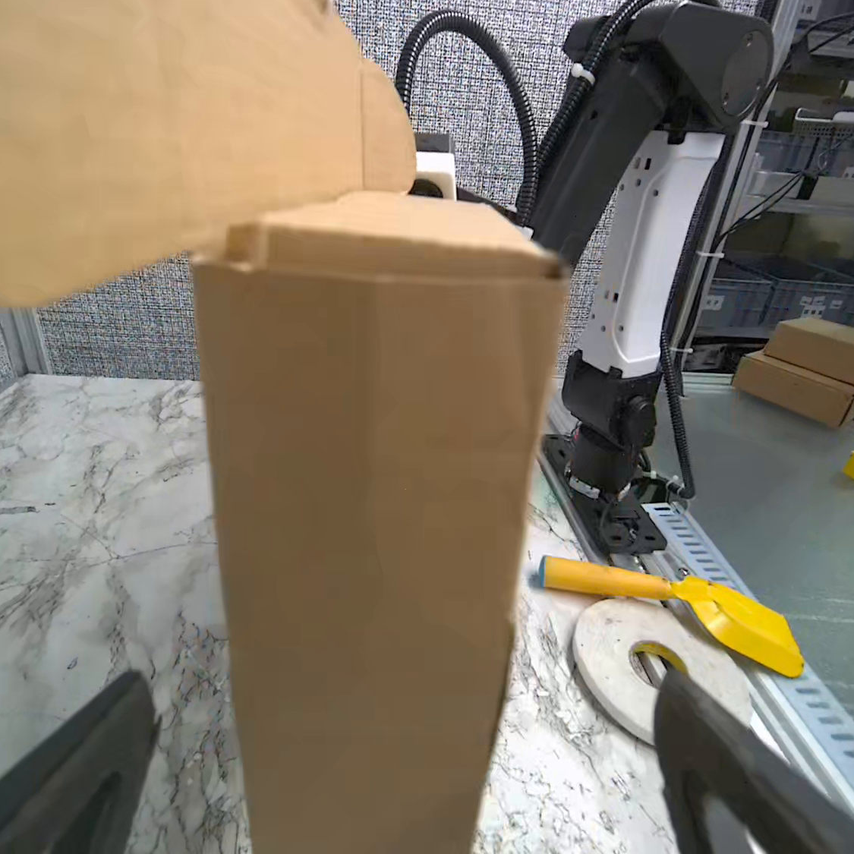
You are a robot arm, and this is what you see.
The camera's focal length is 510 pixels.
If only the right half of the picture were kept, would the white tape roll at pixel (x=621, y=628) be cropped out?
(1) yes
(2) no

(2) no

Suppose a robot must pull the white tape roll, not push it, so it ends up further off-centre in the image. Which side of the white tape roll should the gripper hold, right or left?
(1) right
(2) left

(1) right

